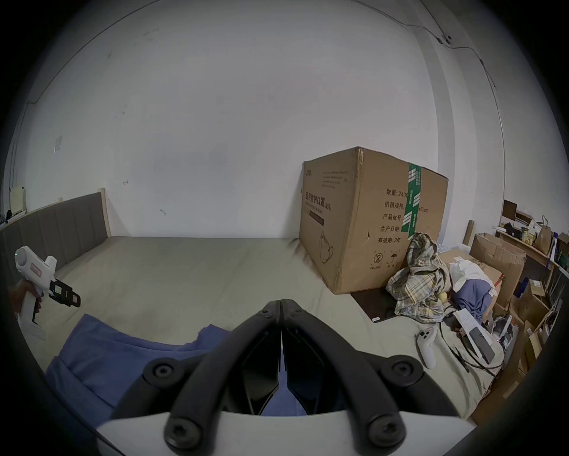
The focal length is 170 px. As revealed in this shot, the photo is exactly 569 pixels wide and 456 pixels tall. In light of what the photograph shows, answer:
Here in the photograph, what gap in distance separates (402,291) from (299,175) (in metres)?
0.84

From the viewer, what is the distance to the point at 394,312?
0.44 metres

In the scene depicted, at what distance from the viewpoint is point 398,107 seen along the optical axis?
36.59 inches

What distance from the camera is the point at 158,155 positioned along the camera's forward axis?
82.2 cm

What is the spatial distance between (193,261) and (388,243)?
0.82 meters

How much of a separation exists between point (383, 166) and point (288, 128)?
2.261ft

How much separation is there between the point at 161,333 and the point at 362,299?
0.65 m

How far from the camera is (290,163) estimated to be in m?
0.98

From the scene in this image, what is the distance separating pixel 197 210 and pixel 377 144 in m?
1.33

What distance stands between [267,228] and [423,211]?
34.30 inches

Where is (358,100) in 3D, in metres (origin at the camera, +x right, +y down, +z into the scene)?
(0.519, -0.908, 0.892)

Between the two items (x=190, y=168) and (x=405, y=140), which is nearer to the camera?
(x=190, y=168)

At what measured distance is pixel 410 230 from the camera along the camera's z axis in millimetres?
528

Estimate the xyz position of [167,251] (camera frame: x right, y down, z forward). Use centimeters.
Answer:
(-62.7, 12.3, 75.8)

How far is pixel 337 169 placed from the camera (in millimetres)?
564

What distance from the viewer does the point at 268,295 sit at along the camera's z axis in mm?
541

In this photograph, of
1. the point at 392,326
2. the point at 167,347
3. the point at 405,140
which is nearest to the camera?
the point at 167,347

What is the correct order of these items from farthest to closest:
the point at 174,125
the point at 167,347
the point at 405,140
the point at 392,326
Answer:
the point at 405,140
the point at 174,125
the point at 392,326
the point at 167,347

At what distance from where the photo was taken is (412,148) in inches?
41.44

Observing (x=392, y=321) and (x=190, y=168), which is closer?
(x=392, y=321)

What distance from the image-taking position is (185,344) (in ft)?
0.97

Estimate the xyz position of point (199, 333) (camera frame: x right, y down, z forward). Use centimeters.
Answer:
(-21.0, 25.9, 33.0)
